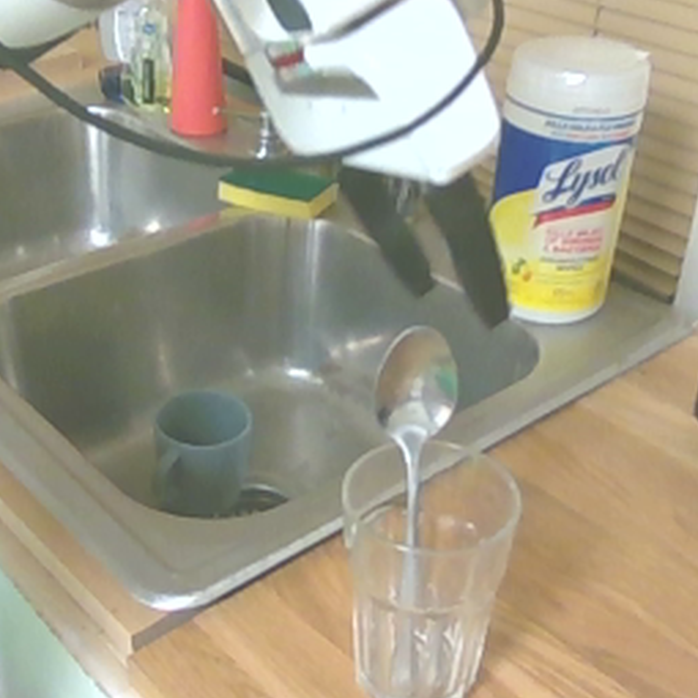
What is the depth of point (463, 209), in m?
0.51
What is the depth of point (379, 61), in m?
0.44
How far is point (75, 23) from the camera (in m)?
0.47
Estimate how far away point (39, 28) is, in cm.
46.6
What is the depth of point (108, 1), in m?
0.45
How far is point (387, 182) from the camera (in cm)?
60.1
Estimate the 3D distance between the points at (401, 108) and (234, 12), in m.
0.10
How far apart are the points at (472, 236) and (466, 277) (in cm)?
2.2
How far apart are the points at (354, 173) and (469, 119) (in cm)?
14.4
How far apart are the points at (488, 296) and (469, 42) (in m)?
0.14
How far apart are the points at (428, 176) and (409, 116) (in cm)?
5.2
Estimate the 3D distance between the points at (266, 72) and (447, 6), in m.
0.17
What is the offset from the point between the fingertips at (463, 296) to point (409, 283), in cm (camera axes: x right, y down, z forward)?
-2.6, -1.2, 3.2
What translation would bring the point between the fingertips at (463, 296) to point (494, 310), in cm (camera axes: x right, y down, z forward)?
0.7, 1.2, -4.6
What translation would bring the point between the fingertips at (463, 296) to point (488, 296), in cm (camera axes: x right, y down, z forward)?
0.3, 0.6, -5.1
